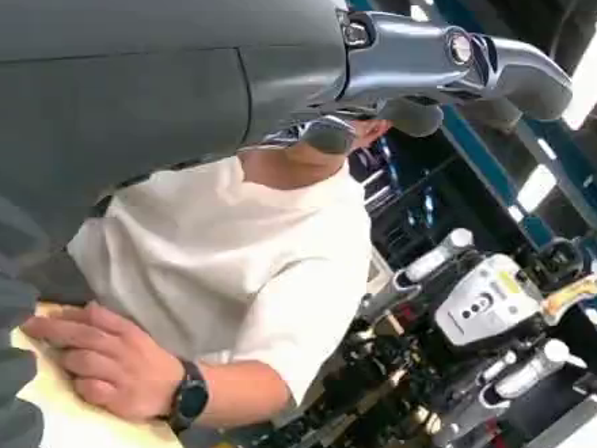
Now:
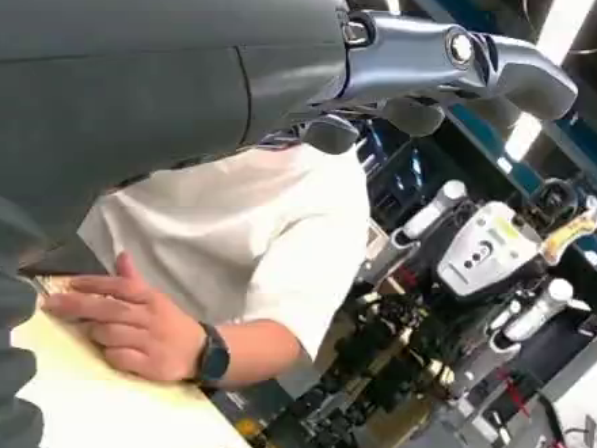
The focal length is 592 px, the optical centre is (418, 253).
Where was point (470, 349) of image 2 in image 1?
[458, 400]
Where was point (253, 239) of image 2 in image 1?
[249, 275]
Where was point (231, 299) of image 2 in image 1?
[221, 333]
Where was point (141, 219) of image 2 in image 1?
[139, 243]
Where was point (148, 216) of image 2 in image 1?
[146, 241]
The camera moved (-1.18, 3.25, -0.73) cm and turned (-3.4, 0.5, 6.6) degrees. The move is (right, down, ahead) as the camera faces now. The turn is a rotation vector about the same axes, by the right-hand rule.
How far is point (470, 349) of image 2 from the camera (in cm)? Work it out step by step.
Match in image 1: (458, 400)
Lens distortion: small
Without the rotation = (458, 400) rotated by (3.4, -0.5, -6.6) degrees = (467, 358)
Shift in y = 358 - 349 = 9 px, too small to triangulate
Estimated depth: about 205.5 cm
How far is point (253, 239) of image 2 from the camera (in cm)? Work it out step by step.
Match in image 1: (249, 275)
Lens distortion: small
Without the rotation = (249, 275) rotated by (3.4, -0.5, -6.6) degrees = (245, 260)
Shift in y = 260 - 239 = 21 px
Pixels from centre = 260 - 253 = 7 px
Depth = (focal length * move down - pixels from centre * move ahead) / shift = (592 * 3.25 - 7 * (-0.73)) / 21 = (1924 - (-5.11)) / 21 = 1929.11 / 21 = 91.9 cm
